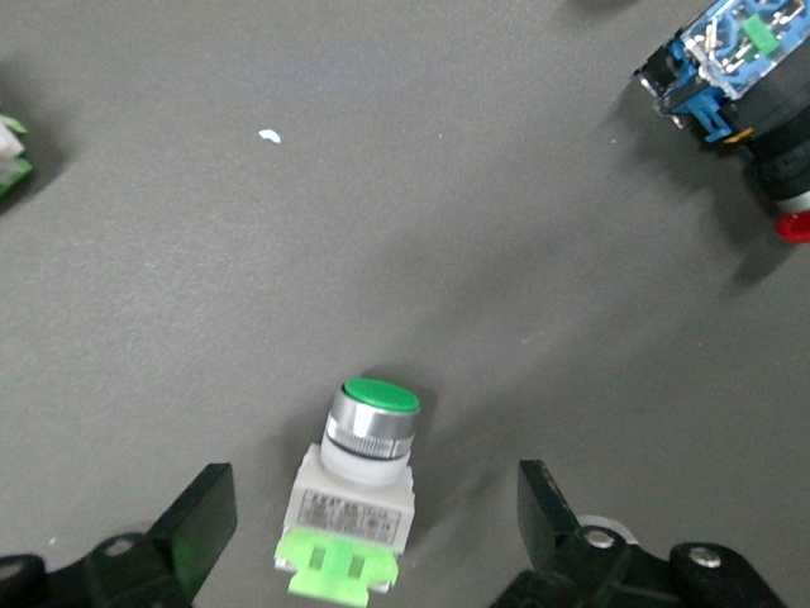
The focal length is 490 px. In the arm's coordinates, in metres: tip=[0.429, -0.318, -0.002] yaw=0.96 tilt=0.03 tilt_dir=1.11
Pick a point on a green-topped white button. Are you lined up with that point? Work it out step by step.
Green-topped white button: pixel (356, 493)
Spot straight below the gripper: (378, 495)
Gap right in the image ≈ -0.005 m
Gap up in the image ≈ 0.010 m
Image right, in the arm's axes = (cos(yaw), sin(yaw)) = (cos(0.96), sin(0.96)) = (0.574, 0.819)
Image up, in the arm's axes = (-sin(yaw), cos(yaw)) = (-0.819, 0.574)
Move = gap right * image right + gap up * image up = -0.005 * (0.574, 0.819) + 0.010 * (-0.819, 0.574) = (-0.011, 0.002) m
Goal = tip + move = (0.429, -0.318) + (-0.011, 0.002) = (0.418, -0.316) m
Distance to move = sqrt((-0.011)^2 + 0.002^2) = 0.011 m
Lined up (within 0.02 m)? 0.011 < 0.02, so yes
